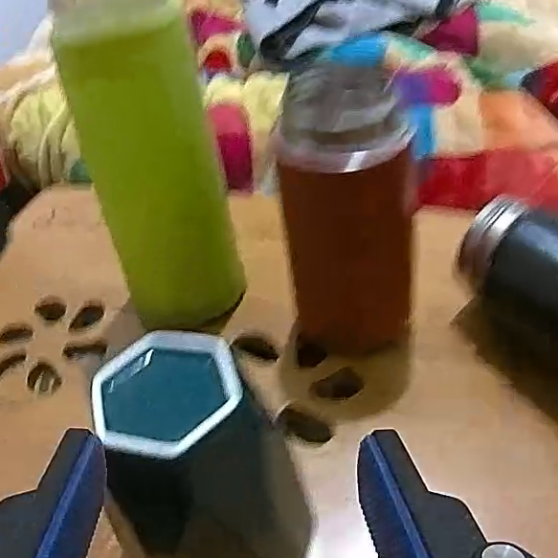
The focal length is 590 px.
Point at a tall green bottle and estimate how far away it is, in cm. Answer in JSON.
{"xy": [123, 50], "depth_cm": 21.9}
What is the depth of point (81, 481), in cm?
9.9
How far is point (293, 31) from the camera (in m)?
0.728
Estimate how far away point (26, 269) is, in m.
0.387
